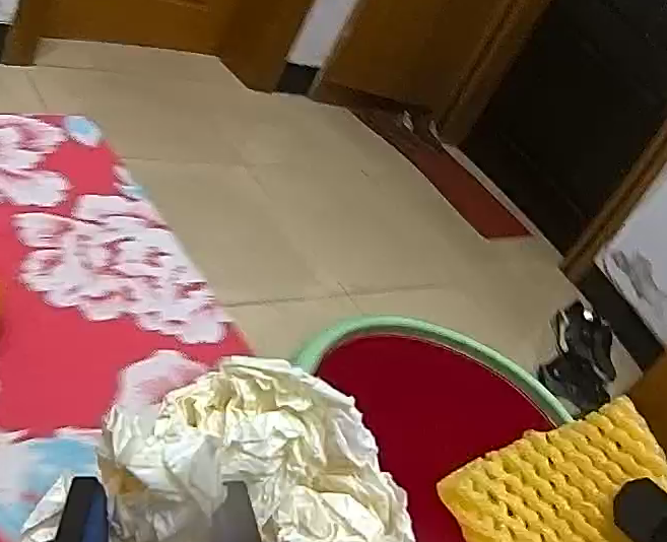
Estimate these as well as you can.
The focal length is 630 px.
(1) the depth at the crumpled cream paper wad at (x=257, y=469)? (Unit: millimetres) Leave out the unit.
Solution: 109
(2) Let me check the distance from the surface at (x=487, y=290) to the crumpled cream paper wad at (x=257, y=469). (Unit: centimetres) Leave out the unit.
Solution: 182.6
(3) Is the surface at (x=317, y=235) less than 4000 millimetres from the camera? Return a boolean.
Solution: true
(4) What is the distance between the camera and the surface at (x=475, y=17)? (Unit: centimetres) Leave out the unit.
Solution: 244.6
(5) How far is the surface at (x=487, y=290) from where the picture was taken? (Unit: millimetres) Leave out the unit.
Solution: 1868
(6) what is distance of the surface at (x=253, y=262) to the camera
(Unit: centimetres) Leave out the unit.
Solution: 135.7
